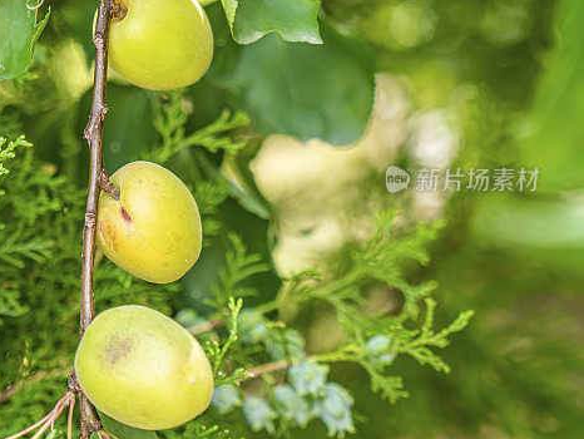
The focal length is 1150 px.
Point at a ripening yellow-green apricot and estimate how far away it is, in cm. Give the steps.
Location: (143, 369)
Edge pixels: (84, 334), (207, 405)
Span in pixels = √((207 − 84)² + (405 − 334)²) = 142 px
True span ≈ 4.3 cm
Distance = focal length × true span ÷ span in pixels = 1150 × 4.3 ÷ 142 = 34.8 cm
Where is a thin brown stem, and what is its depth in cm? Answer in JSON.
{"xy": [99, 103], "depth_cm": 37.1}
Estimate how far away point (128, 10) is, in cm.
37.3
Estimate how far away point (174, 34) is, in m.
0.373
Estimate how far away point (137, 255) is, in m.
0.370
